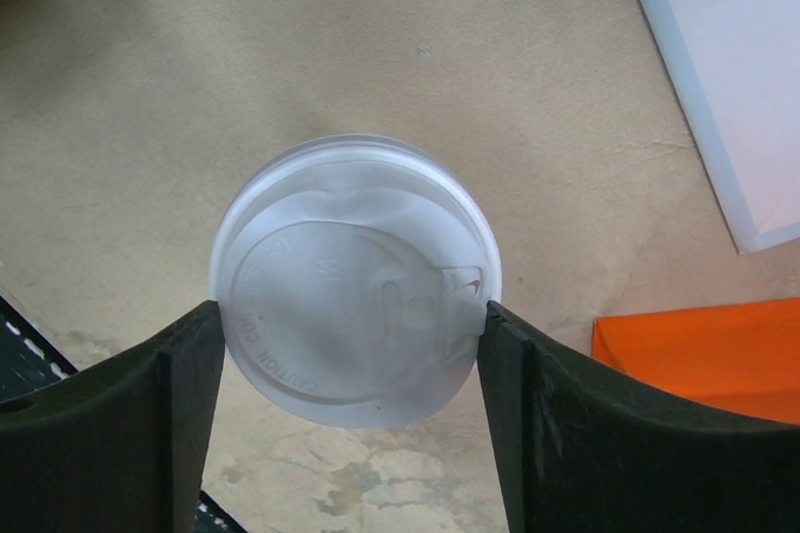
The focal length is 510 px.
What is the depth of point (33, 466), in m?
0.060
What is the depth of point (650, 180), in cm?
23.2
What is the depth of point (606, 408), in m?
0.073
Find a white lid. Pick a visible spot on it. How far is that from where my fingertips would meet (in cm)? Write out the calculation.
Where the fingertips would meet: at (350, 311), depth ≈ 15.0 cm
White lid: at (354, 280), depth ≈ 13.5 cm
Ahead = object depth − fingertip depth = 13.5 − 15.0 = -1.5 cm
Right of the fingertips ≈ 0.1 cm
Down from the fingertips ≈ -0.9 cm
Distance = √(ahead² + right² + down²) = √((-1.5)² + 0.1² + (-0.9)²) = 1.8 cm
